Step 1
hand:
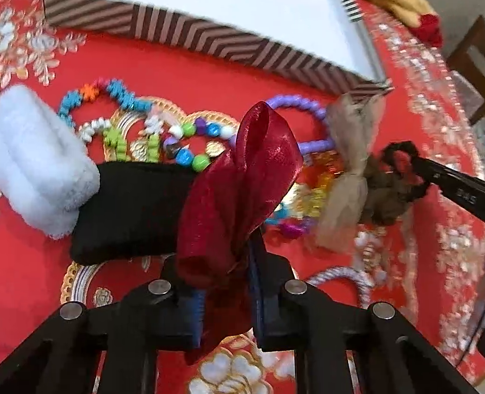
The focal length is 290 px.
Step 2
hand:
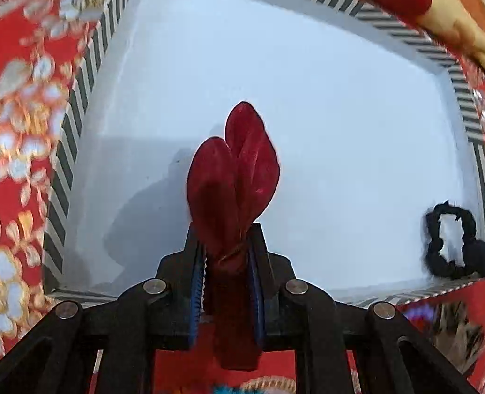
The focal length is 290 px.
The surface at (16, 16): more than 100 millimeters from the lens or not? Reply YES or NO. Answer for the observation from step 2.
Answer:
YES.
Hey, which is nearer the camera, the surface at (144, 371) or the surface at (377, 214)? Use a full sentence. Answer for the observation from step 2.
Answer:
Between the surface at (377, 214) and the surface at (144, 371), the nearer to the camera turns out to be the surface at (144, 371).
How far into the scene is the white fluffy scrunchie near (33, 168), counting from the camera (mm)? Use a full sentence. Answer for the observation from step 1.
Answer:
Along the camera's viewing axis, the white fluffy scrunchie near (33, 168) is 102 millimeters out.
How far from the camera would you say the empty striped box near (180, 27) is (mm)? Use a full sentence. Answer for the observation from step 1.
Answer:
The empty striped box near (180, 27) is at a depth of 183 millimeters.
